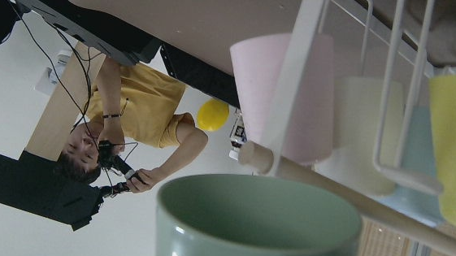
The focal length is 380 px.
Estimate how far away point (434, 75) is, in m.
0.401
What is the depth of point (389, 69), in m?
0.200
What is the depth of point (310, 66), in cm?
24.1
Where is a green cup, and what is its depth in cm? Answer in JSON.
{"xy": [231, 223], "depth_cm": 17.4}
